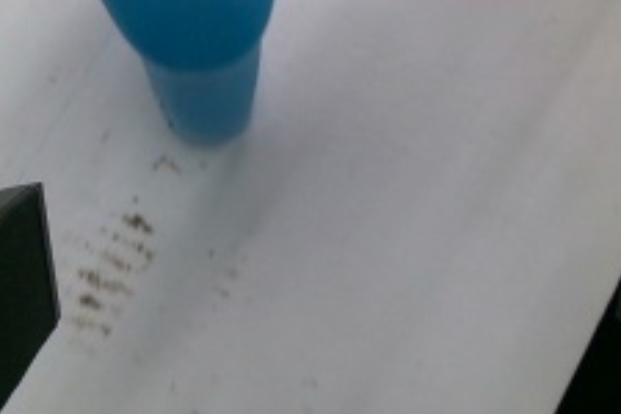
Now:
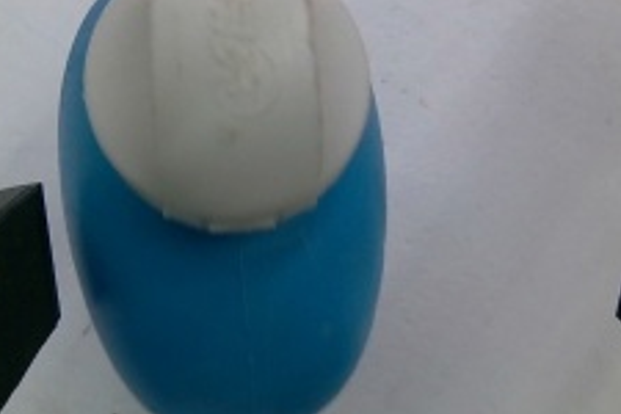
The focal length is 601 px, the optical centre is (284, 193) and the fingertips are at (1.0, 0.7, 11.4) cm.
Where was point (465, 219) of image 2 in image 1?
[403, 24]
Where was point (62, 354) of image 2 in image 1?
[90, 155]
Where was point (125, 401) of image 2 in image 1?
[143, 183]
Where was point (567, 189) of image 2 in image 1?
out of view
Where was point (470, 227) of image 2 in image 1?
[408, 31]
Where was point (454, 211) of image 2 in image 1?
[393, 18]
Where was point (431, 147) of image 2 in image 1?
out of view
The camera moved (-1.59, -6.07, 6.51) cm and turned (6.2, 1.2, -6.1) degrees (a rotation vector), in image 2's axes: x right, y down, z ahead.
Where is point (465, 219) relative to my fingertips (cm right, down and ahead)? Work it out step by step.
In image 1: (403, 24)
Lens distortion: small
Corrected for the turn = (403, 24) rotated by (-6.2, -1.2, 6.1) degrees = (401, 105)
Shift in y = 105 − 219 = -114 px
Pixels from centre = 105 − 193 = -88 px
Depth = (focal length × move down − pixels from centre × move ahead) ÷ shift = (601 × (-6.07) − (-88) × 6.51) ÷ (-114) = (-3648.07 − (-572.88)) ÷ (-114) = -3075.19 ÷ (-114) = 27.0 cm
Right of the camera = (x − centre x) × depth ÷ focal length = (465 − 284) × 27.0 ÷ 601 = 8.1 cm
Down from the camera = (y − centre y) × depth ÷ focal length = (219 − 193) × 27.0 ÷ 601 = 1.2 cm
From the fingertips = (right, down, depth) − fingertips = (8.1, 1.2, 27.0) − (1.0, 0.7, 11.4) = (7.1, 0.5, 15.6) cm
Is that point where the fingertips would close? no
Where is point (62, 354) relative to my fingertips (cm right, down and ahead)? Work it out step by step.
In image 1: (90, 155)
Lens distortion: small
Corrected for the turn = (90, 155) rotated by (-6.2, -1.2, 6.1) degrees = (78, 199)
Shift in y = 199 − 354 = -155 px
Pixels from centre = 199 − 193 = 6 px
Depth = (focal length × move down − pixels from centre × move ahead) ÷ shift = (601 × (-6.07) − 6 × 6.51) ÷ (-155) = (-3648.07 − 39.06) ÷ (-155) = -3687.13 ÷ (-155) = 23.8 cm
Right of the camera = (x − centre x) × depth ÷ focal length = (62 − 284) × 23.8 ÷ 601 = -8.8 cm
Down from the camera = (y − centre y) × depth ÷ focal length = (354 − 193) × 23.8 ÷ 601 = 6.4 cm
From the fingertips = (right, down, depth) − fingertips = (-8.8, 6.4, 23.8) − (1.0, 0.7, 11.4) = (-9.8, 5.7, 12.4) cm
Is that point where the fingertips would close? no
